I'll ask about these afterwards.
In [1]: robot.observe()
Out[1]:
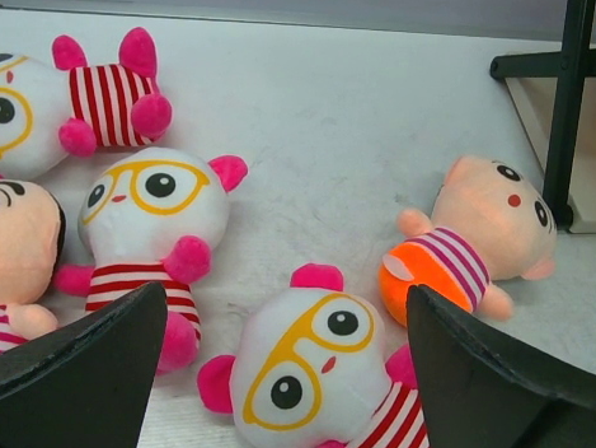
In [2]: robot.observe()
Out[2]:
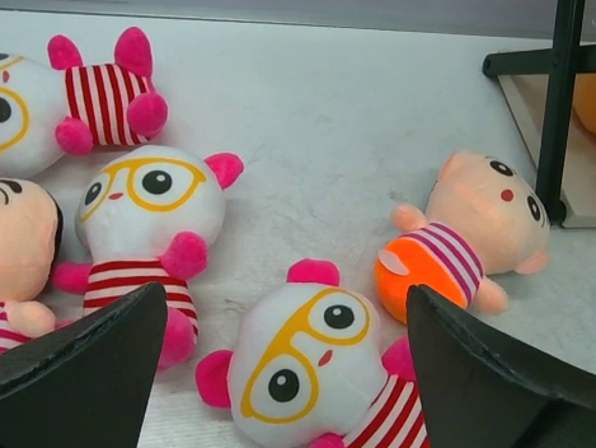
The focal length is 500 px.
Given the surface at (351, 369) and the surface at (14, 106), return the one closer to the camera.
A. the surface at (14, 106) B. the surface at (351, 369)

B

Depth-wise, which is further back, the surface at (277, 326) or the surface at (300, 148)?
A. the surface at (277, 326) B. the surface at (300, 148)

B

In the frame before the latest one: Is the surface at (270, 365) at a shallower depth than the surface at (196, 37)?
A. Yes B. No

A

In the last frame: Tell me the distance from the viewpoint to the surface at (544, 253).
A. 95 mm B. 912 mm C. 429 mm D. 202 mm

C

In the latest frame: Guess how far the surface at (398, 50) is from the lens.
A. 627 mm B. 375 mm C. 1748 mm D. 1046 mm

A

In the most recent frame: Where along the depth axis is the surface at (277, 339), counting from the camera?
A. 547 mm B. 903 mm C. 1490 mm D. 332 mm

D

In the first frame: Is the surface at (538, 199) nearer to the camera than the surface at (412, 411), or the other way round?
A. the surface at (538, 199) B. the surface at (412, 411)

B

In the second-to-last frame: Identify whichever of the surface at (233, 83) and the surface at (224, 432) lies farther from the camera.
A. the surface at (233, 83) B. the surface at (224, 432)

A

